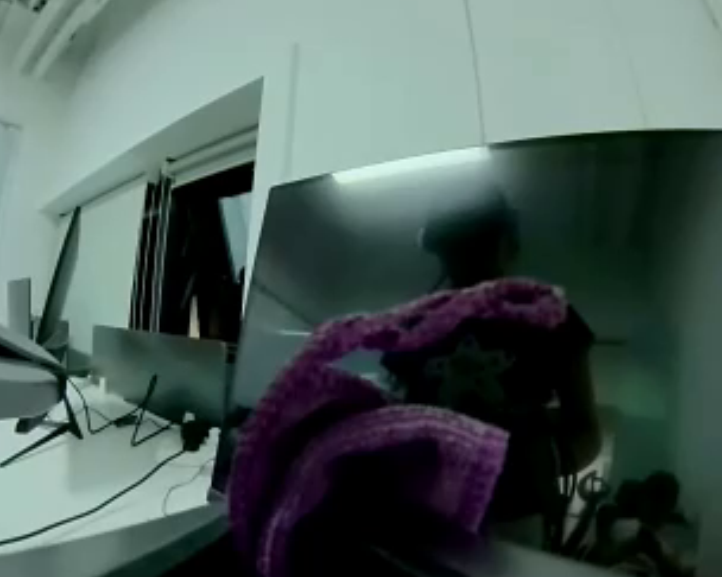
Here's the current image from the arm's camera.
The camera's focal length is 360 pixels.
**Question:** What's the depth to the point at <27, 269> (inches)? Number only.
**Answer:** 73.0

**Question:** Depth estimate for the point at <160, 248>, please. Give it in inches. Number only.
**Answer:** 56.8

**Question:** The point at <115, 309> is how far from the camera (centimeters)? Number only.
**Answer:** 148.8

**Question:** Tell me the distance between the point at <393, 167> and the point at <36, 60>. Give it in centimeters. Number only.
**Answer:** 309.7

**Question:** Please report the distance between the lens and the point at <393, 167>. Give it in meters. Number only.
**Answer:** 0.339

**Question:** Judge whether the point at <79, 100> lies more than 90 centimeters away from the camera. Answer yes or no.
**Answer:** yes

